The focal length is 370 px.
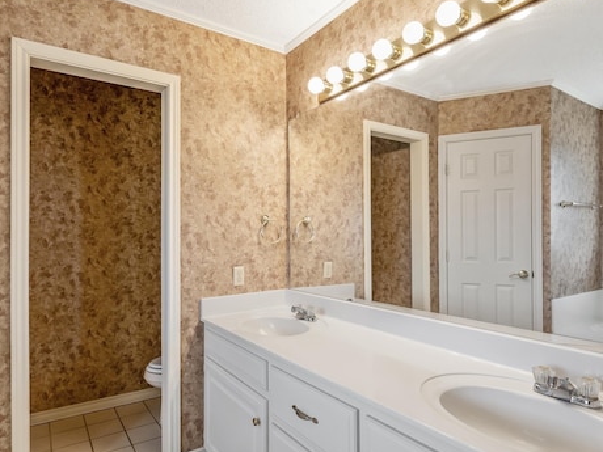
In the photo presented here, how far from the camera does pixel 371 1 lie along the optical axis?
1.90 metres

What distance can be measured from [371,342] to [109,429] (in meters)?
1.94

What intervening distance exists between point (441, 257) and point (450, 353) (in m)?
0.38

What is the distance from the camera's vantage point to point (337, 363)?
1.29m

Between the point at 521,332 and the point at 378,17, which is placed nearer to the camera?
the point at 521,332

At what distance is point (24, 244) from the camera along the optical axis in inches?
62.8

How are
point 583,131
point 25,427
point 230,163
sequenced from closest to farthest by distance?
point 583,131 < point 25,427 < point 230,163

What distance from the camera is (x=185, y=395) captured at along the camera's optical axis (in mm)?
1984

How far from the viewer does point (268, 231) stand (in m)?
2.30

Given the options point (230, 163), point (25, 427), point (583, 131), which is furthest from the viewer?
point (230, 163)

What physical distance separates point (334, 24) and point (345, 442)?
79.2 inches

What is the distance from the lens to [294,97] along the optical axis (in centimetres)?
238

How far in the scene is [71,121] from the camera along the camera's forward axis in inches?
102

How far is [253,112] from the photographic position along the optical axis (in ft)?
7.48

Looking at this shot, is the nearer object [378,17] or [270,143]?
[378,17]

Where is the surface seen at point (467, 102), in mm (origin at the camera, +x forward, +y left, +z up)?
(1538, -643, 478)

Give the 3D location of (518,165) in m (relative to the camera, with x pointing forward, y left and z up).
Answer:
(1.37, -0.75, 0.21)

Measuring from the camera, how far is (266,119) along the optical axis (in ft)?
7.66

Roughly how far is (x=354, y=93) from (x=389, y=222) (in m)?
0.72

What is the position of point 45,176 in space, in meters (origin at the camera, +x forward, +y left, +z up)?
(2.48, 1.76, 0.34)

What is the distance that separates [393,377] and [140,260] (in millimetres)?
2313

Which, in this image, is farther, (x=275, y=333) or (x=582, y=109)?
(x=275, y=333)

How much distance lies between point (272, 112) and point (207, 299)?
1210 mm
